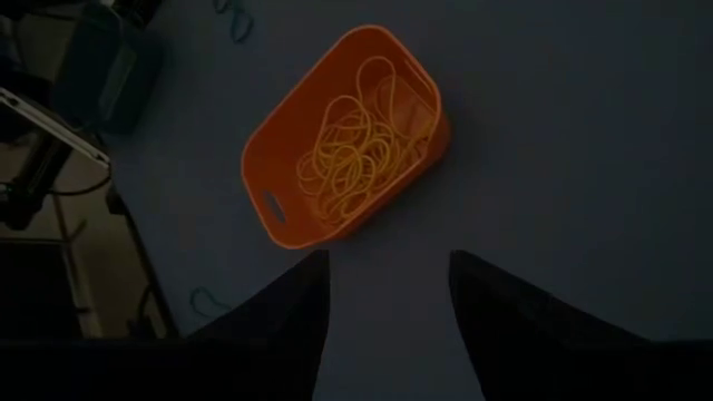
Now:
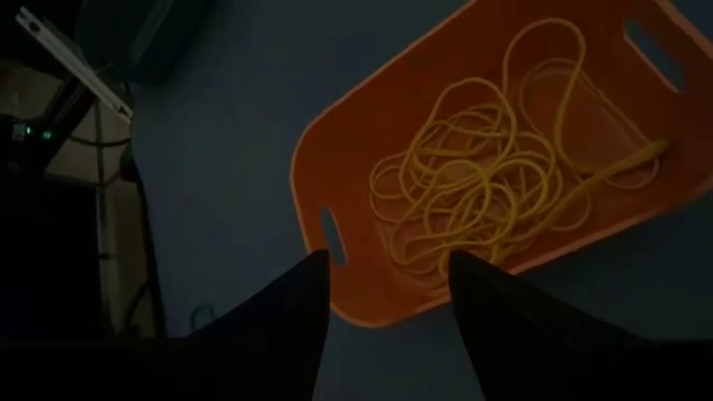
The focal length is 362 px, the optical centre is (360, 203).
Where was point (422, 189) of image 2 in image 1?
[327, 169]
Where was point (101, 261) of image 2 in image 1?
[80, 315]
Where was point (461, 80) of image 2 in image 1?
[336, 98]
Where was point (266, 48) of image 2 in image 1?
[212, 91]
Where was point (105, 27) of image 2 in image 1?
[75, 93]
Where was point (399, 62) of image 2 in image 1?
[294, 95]
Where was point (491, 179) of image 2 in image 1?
[362, 154]
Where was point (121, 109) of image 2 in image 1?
[99, 157]
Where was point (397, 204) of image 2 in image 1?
[315, 182]
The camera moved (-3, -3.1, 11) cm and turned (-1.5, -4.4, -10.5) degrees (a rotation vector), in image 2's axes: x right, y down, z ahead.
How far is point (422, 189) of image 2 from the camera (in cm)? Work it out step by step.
Match in image 1: (327, 169)
Lens distortion: small
With the camera's turn undone = (327, 169) rotated by (1.5, 4.4, 10.5) degrees = (362, 157)
Shift in x = 362 - 422 = -60 px
Pixels from centre = 362 - 360 = 2 px
Depth = (focal length · move right - pixels from centre · move ahead) / shift = (362 · (-3) - 2 · 11) / (-60) = (-1086 - 22) / (-60) = -1108 / (-60) = 18.5 cm
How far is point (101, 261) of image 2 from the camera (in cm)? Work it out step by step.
Match in image 1: (80, 315)
Lens distortion: small
With the camera's turn undone = (80, 315) rotated by (1.5, 4.4, 10.5) degrees = (110, 252)
Shift in x = 110 - 101 = 9 px, too small to triangulate
Estimated depth ≈ 210.8 cm
